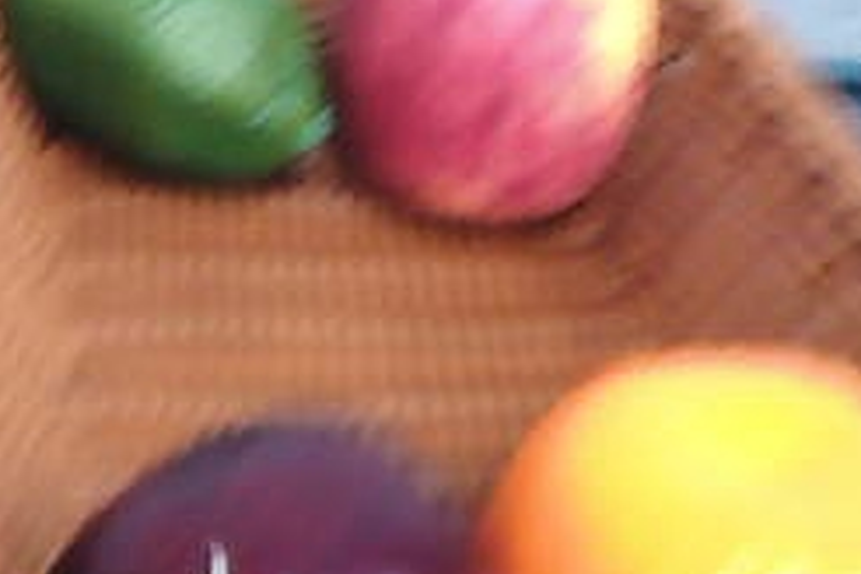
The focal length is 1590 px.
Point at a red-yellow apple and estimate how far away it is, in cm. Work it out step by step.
Position in the image: (498, 54)
Edge pixels: (330, 45), (650, 83)
Apparent span = √((650 − 330)² + (83 − 45)²) = 322 px
Physical span ≈ 7.2 cm
Distance from the camera = focal length × physical span ÷ apparent span = 1590 × 7.2 ÷ 322 = 35.6 cm
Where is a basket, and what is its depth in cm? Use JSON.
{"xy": [5, 365], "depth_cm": 27.2}
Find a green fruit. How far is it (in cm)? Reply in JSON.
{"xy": [169, 40], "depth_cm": 34.5}
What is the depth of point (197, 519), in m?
0.216
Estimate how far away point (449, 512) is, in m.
0.230
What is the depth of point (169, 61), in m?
0.345
